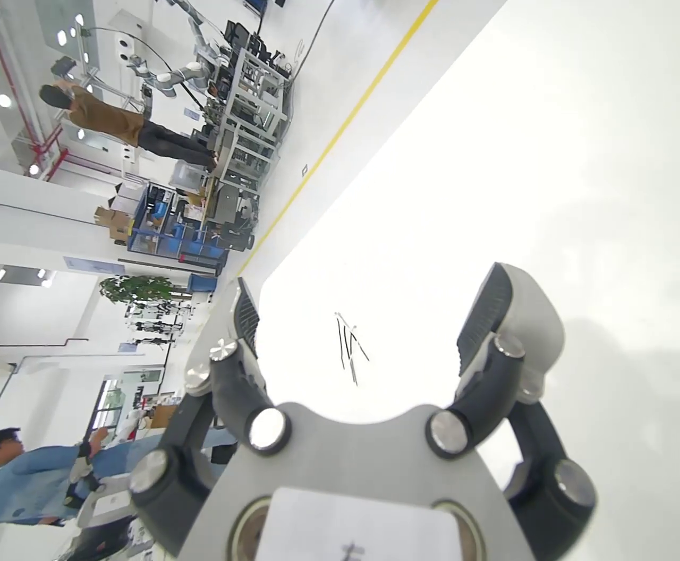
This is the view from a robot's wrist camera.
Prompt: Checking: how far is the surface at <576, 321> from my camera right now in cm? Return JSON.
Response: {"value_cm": 19.4}

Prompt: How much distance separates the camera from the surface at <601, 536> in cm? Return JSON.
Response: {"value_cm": 15.9}

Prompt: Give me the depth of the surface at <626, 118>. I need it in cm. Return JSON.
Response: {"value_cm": 19.6}

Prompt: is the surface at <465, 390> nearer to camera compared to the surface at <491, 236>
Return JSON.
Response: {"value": true}

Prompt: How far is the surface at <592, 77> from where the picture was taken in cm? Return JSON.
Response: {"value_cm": 22.1}

